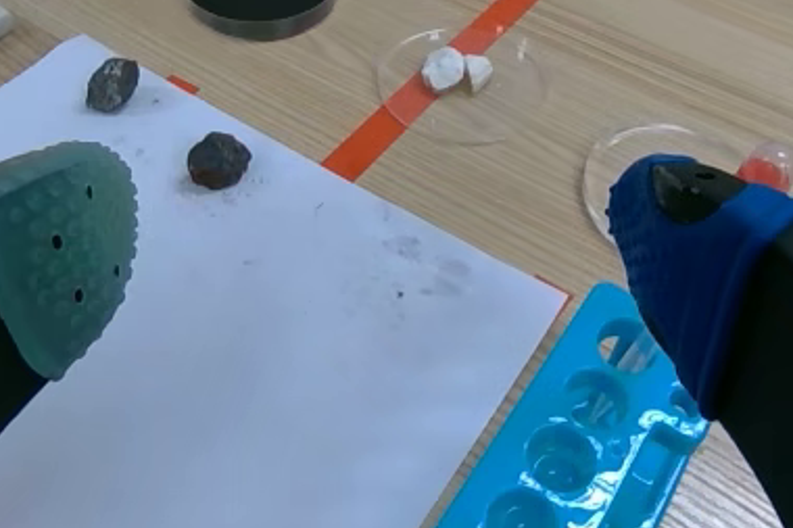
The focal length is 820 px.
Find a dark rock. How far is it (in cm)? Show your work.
Position in the image: (218, 161)
Endpoints: (193, 146), (240, 177)
Size in pixels = √((240 − 193)² + (177 − 146)²) = 56 px
Actual size ≈ 2.5 cm
Distance from the camera = focal length × actual size ÷ size in pixels = 820 × 2.5 ÷ 56 = 36.6 cm
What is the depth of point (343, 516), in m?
0.280
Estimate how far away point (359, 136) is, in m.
0.406
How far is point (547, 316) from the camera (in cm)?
34.2
